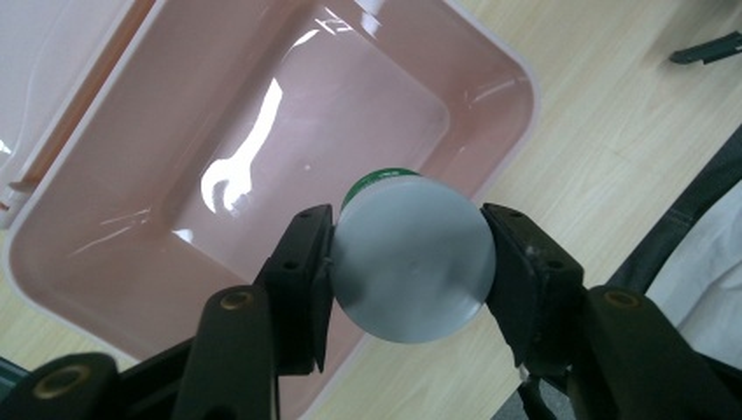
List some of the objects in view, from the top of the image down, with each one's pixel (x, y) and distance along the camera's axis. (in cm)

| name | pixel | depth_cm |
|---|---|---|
| pink plastic bin | [217, 123] | 27.9 |
| black plastic part | [296, 282] | 8.9 |
| black plastic part | [536, 294] | 9.0 |
| black plastic part | [230, 370] | 6.5 |
| black plastic part | [648, 370] | 6.5 |
| black plastic part | [79, 385] | 6.4 |

